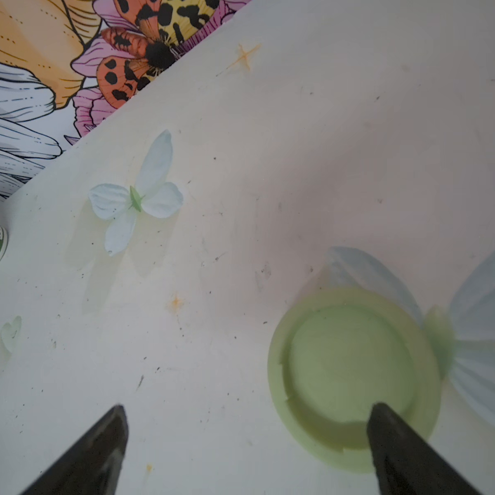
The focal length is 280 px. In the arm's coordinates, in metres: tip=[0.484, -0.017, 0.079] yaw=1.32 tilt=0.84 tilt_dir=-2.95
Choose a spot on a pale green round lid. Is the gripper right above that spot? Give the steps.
Pale green round lid: pixel (351, 373)
Going straight down, the gripper lands at: (298, 390)
Error right in the picture ~ 0.027 m
Error up in the picture ~ 0.009 m
Picture right, in the arm's axes = (cos(yaw), sin(yaw)) = (cos(1.32), sin(1.32)) = (0.248, 0.969)
Picture up, in the arm's axes = (-sin(yaw), cos(yaw)) = (-0.969, 0.248)
Move = error right * picture right + error up * picture up = 0.027 * (0.248, 0.969) + 0.009 * (-0.969, 0.248) = (-0.002, 0.028) m
New position = tip + move = (0.484, -0.017) + (-0.002, 0.028) = (0.482, 0.011) m
Length of the move = sqrt((-0.002)**2 + 0.028**2) = 0.028 m
Lined up (within 0.02 m)? 0.028 >= 0.02, so no
